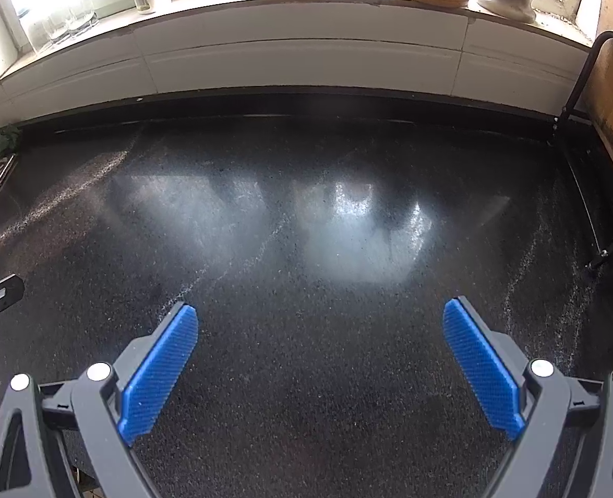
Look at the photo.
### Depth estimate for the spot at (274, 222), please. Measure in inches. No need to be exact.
The spot at (274, 222) appears at a camera distance of 14 in.

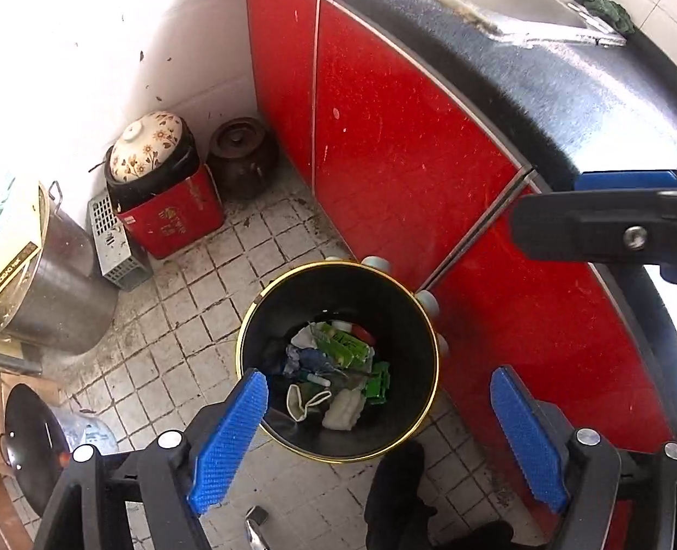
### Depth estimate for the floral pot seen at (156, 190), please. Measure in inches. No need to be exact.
The floral pot seen at (156, 190) appears at a camera distance of 28 in.

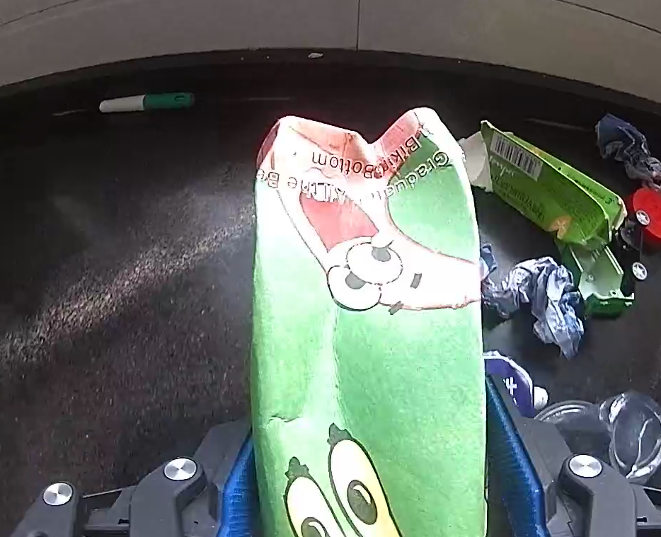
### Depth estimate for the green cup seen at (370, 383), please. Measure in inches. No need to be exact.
The green cup seen at (370, 383) appears at a camera distance of 3 in.

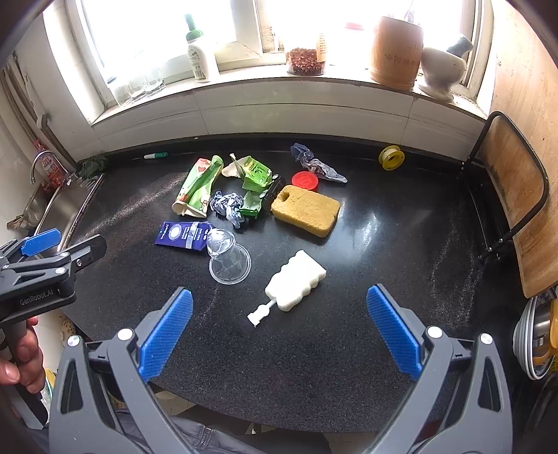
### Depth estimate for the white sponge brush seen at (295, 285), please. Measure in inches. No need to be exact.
The white sponge brush seen at (295, 285) appears at a camera distance of 11 in.

